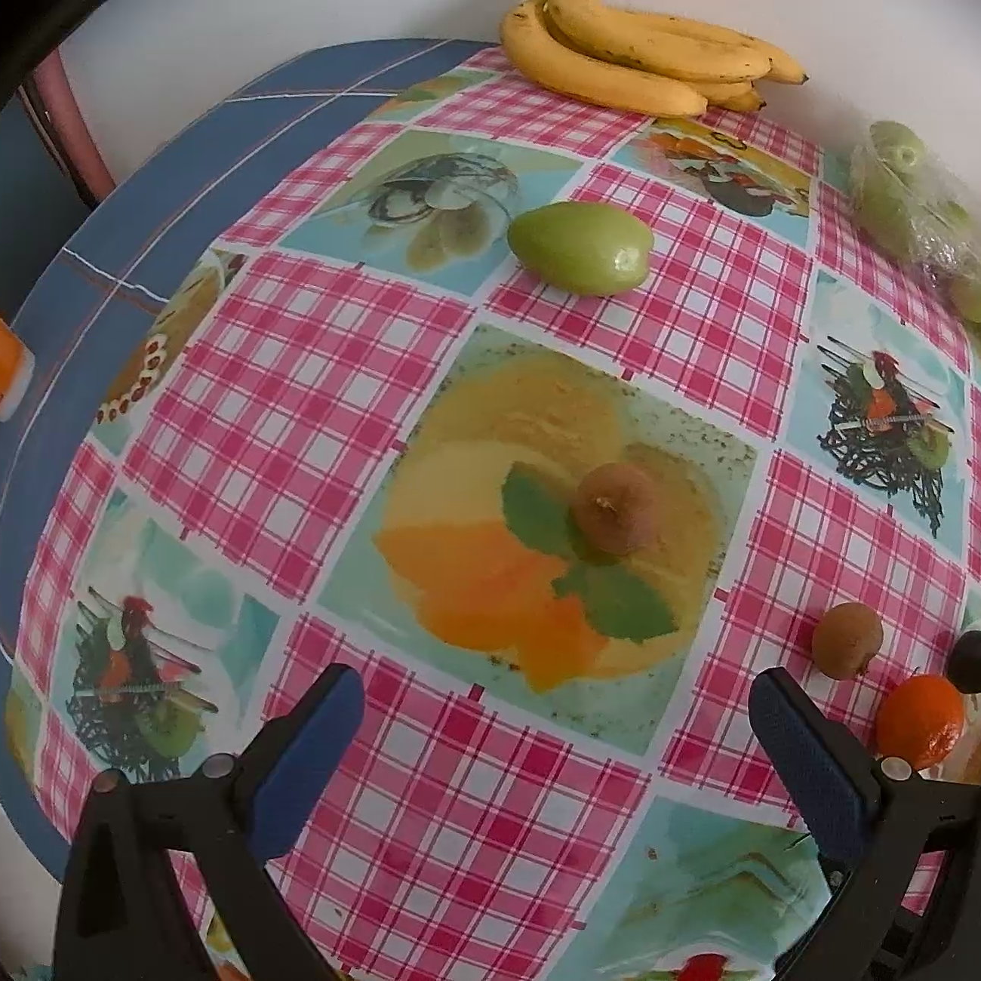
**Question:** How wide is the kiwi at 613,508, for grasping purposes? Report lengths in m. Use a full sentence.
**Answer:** The breadth of the kiwi at 613,508 is about 0.025 m.

